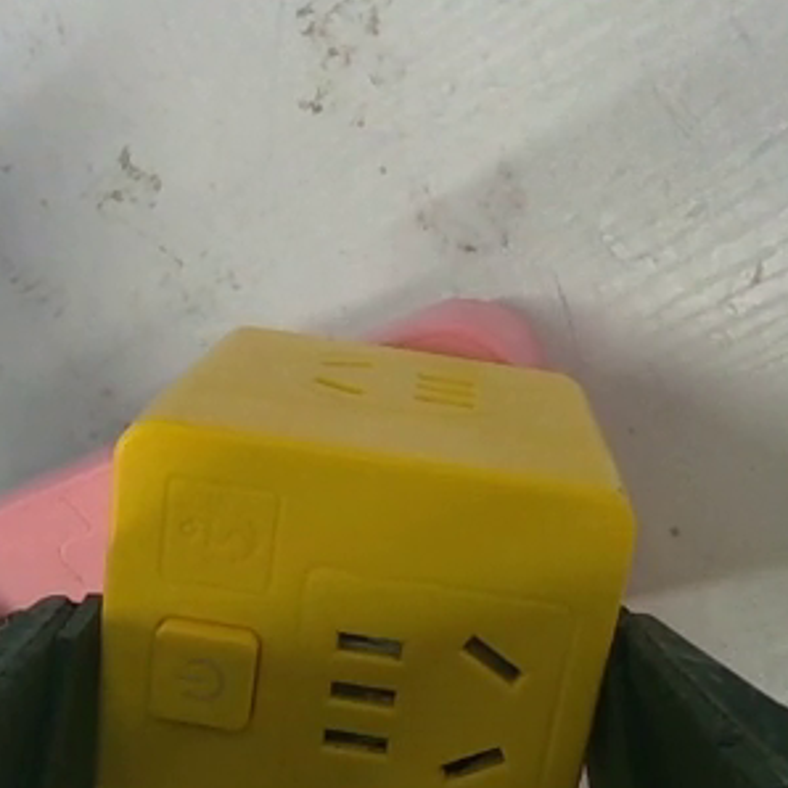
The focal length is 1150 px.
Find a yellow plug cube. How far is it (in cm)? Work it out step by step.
Pixel: (374, 522)
Edge pixels: (107, 586), (604, 660)
Size in the image = sqrt((604 - 107)^2 + (660 - 586)^2) = 502 px
Actual size: about 5.7 cm
Distance = focal length * actual size / size in the image = 1150 * 5.7 / 502 = 13.1 cm
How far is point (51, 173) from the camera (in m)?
0.286
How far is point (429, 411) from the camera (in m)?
0.146
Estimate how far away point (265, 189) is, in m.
0.249
